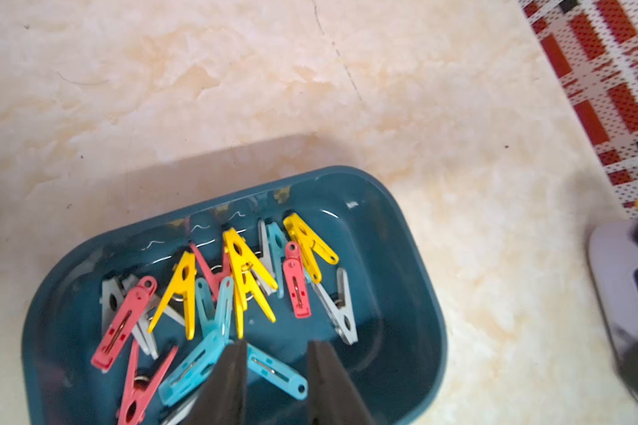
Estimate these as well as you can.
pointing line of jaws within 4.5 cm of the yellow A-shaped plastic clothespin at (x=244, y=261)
No
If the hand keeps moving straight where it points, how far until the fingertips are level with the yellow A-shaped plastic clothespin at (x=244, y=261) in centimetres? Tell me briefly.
The yellow A-shaped plastic clothespin at (x=244, y=261): 11.8 cm.
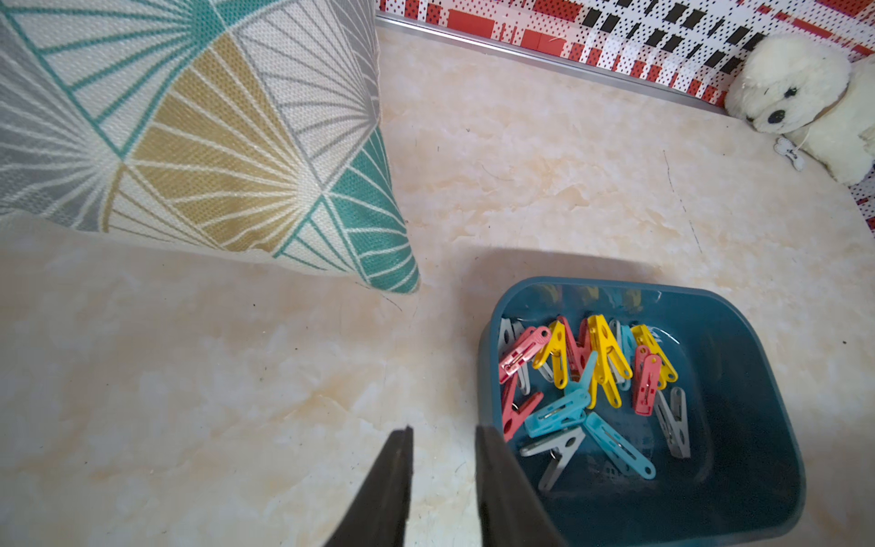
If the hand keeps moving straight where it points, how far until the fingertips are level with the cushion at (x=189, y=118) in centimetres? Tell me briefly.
The cushion: 8.4 cm.
